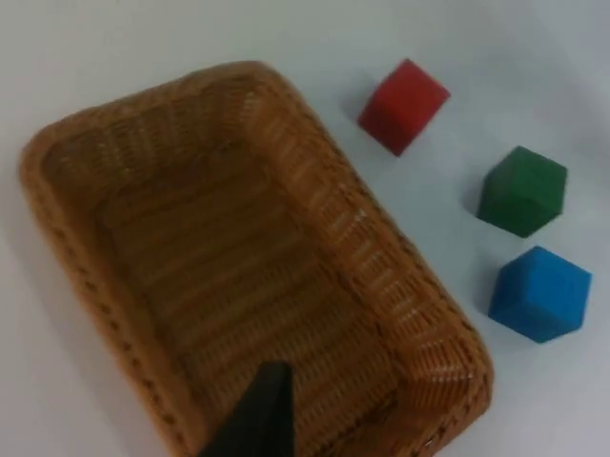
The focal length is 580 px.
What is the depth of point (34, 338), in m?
0.374
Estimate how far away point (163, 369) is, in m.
0.358
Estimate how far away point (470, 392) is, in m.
0.373
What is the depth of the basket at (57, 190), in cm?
38.0
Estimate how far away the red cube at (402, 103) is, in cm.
48.1
